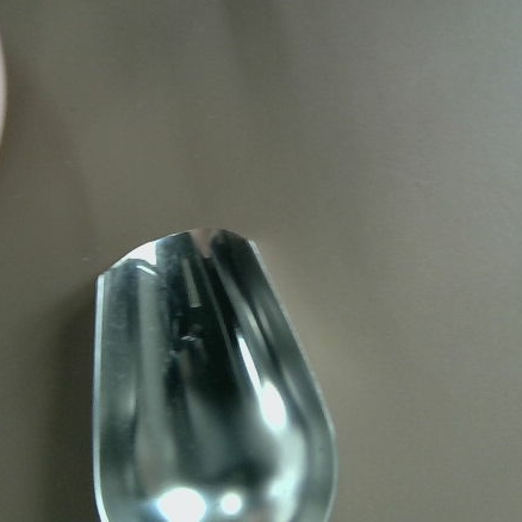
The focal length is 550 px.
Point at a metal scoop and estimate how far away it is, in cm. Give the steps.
Pixel: (212, 432)
Endpoints: (94, 376), (311, 376)
Span in the image = 311 − 94 = 217 px
Physical span ≈ 9.6 cm
Depth = focal length × physical span ÷ span in the image = 550 × 9.6 ÷ 217 = 24.3 cm
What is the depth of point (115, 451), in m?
0.23
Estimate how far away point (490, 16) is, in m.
0.26
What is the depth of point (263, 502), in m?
0.24
